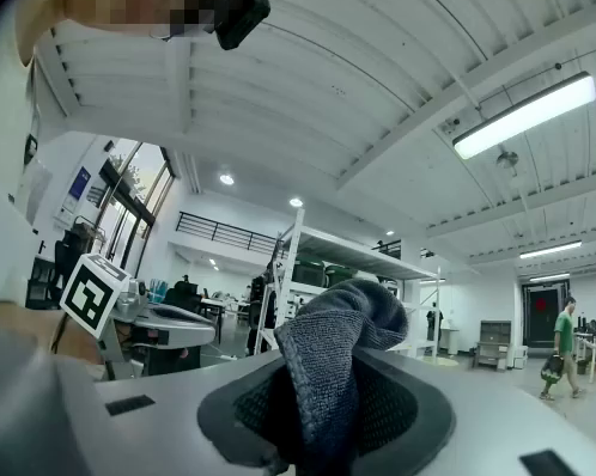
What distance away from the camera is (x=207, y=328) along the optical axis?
21.1cm

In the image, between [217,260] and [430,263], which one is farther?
[217,260]

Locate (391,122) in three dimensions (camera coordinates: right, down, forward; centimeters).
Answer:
(78.0, -104.0, 132.8)

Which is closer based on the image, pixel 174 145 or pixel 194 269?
pixel 174 145

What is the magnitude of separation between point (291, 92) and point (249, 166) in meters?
0.962

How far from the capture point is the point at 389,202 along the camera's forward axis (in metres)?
2.386

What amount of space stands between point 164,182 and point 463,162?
773.3 cm

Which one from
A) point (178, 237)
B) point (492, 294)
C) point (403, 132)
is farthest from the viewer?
point (178, 237)

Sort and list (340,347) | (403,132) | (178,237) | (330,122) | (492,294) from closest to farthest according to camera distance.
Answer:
(340,347)
(403,132)
(330,122)
(492,294)
(178,237)

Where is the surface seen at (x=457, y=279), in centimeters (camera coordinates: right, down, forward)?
(459.8, 111.0, 391.5)

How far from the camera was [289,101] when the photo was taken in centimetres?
140.7

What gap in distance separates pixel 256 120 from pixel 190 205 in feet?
21.414

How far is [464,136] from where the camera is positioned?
0.870m

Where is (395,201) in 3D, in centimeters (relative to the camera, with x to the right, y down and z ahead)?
(135.9, -54.6, 231.4)

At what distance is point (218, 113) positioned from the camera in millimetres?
1606

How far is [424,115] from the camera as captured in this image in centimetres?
104.0

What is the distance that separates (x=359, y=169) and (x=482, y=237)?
2.882 meters

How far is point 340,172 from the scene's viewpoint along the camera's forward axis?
83.11 inches

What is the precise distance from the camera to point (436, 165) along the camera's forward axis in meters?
1.550

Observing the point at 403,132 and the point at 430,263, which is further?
the point at 430,263

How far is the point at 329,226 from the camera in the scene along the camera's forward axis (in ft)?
17.866

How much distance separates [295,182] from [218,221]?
19.014 ft

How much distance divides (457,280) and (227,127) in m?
6.213
